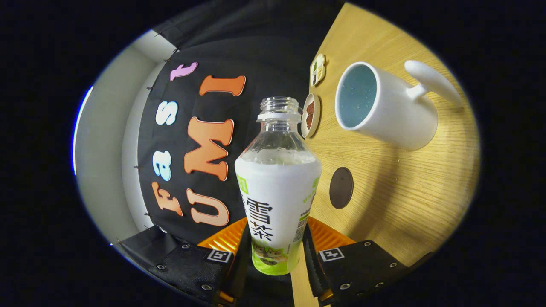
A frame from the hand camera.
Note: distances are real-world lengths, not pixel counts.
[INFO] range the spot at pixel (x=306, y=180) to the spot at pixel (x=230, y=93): 31 inches.
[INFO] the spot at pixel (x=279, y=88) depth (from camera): 26 inches.
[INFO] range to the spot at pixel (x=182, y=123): 27 inches.
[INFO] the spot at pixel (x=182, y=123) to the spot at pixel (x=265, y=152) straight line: 34 inches.
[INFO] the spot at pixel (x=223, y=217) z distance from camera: 29 inches.
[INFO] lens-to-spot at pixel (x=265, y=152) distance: 3 inches.
